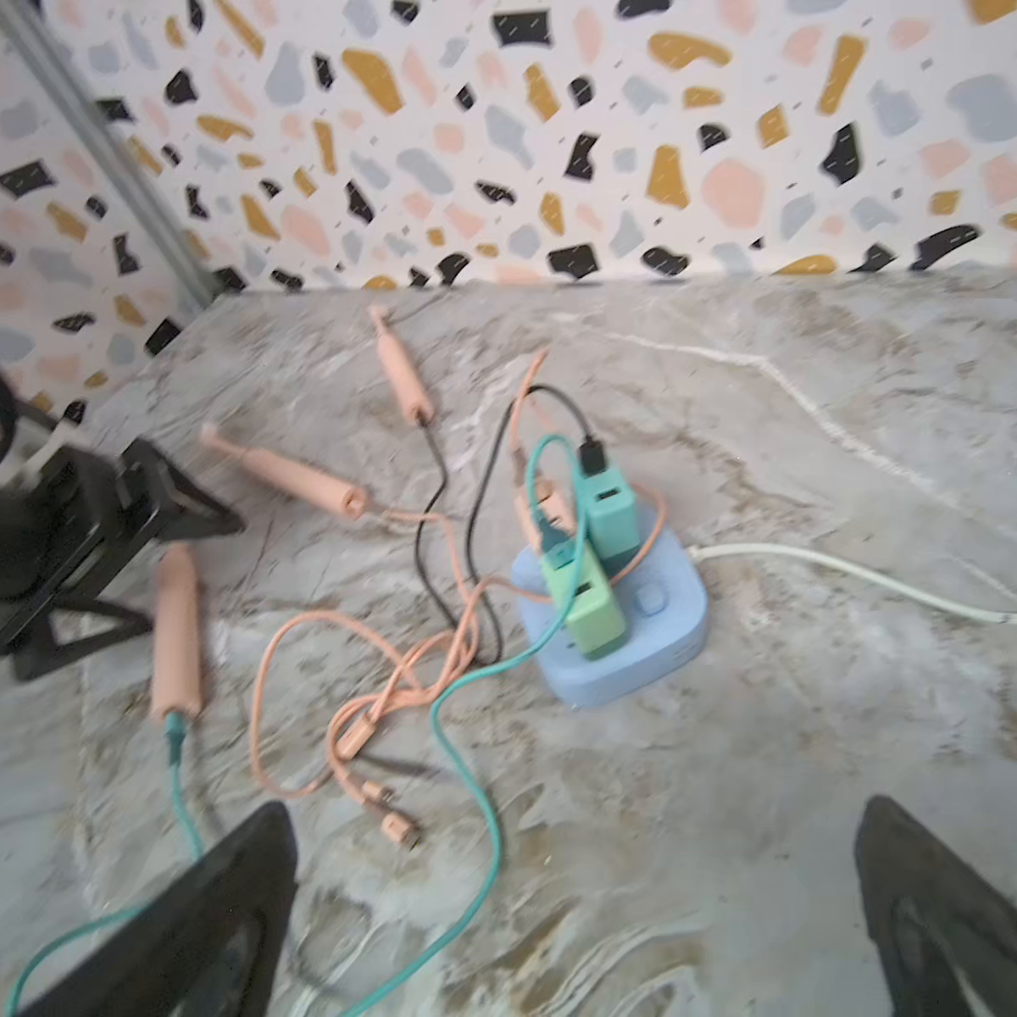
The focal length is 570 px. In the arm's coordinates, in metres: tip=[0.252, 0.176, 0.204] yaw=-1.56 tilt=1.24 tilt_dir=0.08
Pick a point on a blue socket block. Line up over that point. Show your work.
Blue socket block: pixel (662, 591)
Where the gripper would land: (682, 985)
Gap right in the image ~ 0.011 m (as if seen from straight overhead; perspective puts the point's pixel left of the landing spot)
Gap up in the image ~ 0.153 m
Image right, in the arm's axes = (cos(yaw), sin(yaw)) = (cos(-1.56), sin(-1.56)) = (0.011, -1.000)
Image up, in the arm's axes = (-sin(yaw), cos(yaw)) = (1.000, 0.011)
Move = gap right * image right + gap up * image up = 0.011 * (0.011, -1.000) + 0.153 * (1.000, 0.011) = (0.153, -0.009) m
New position = tip + move = (0.252, 0.176) + (0.153, -0.009) = (0.405, 0.167) m
Length of the move = sqrt(0.153**2 + (-0.009)**2) = 0.153 m
Lined up before the move (within 0.02 m)? 0.153 >= 0.02, so no
